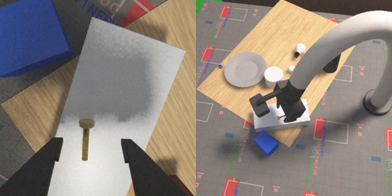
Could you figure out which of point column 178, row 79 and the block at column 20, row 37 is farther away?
The farther one is point column 178, row 79.
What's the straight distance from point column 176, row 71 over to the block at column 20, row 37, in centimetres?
Estimated: 11.7 cm.
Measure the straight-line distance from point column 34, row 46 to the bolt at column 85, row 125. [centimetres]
They're about 6.8 cm apart.
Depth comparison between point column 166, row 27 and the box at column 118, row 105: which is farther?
Point column 166, row 27 is the more distant one.
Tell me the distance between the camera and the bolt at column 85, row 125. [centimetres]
I'd say 11.4 cm.
